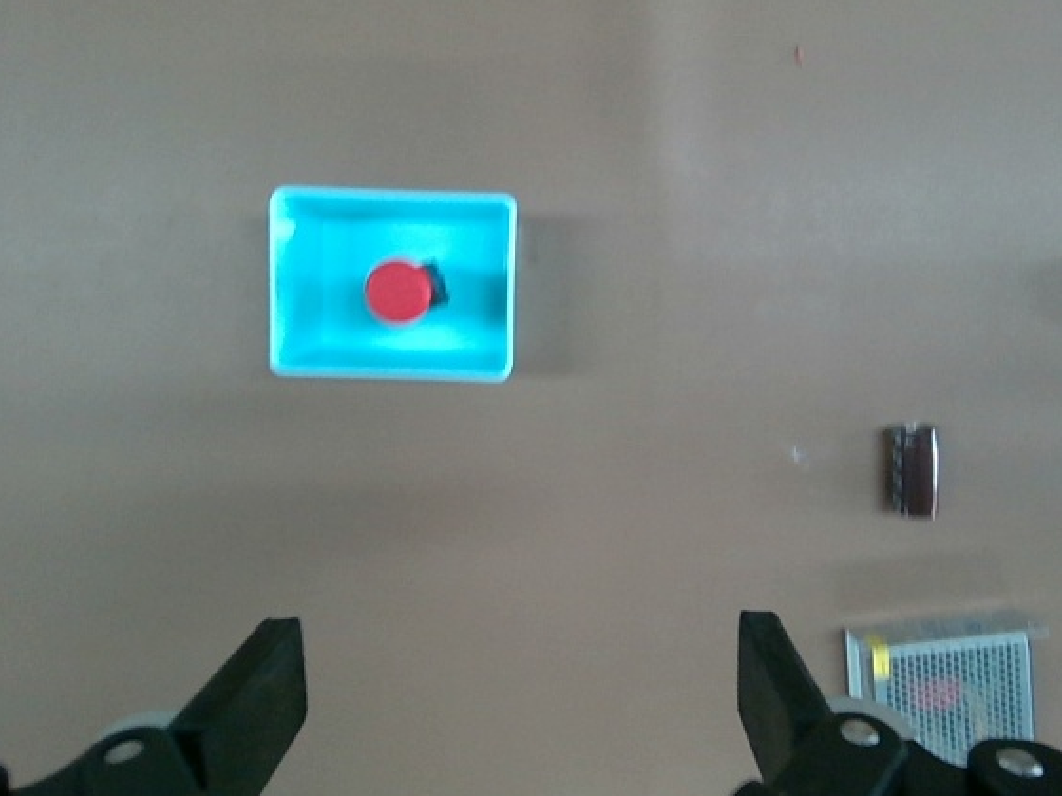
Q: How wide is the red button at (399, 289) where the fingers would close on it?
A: roughly 3.8 cm
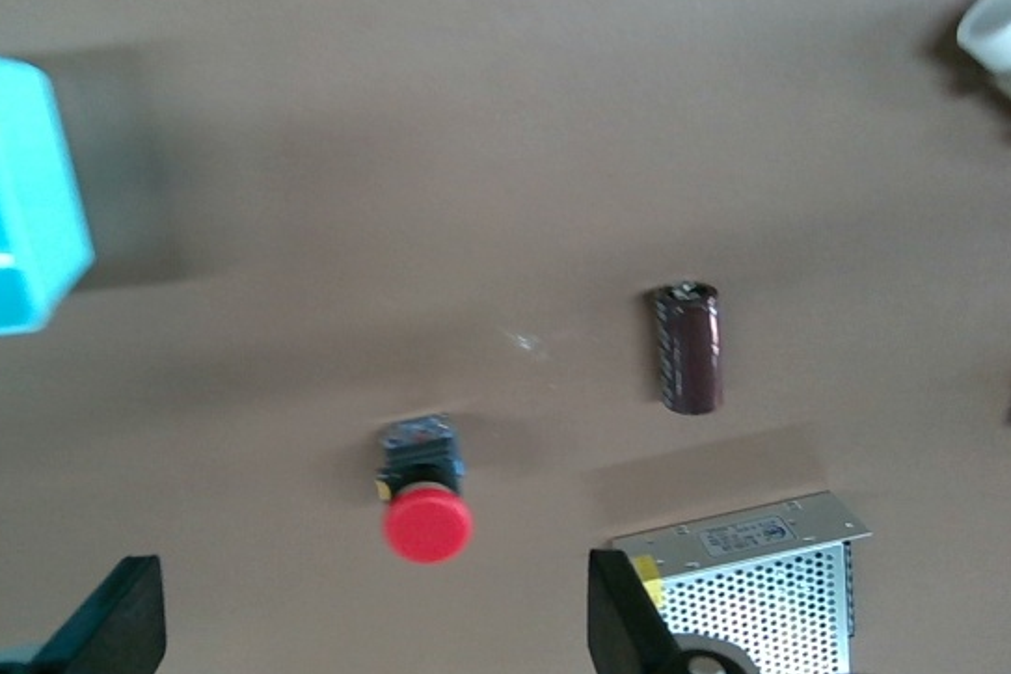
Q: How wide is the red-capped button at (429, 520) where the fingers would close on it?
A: roughly 3.9 cm
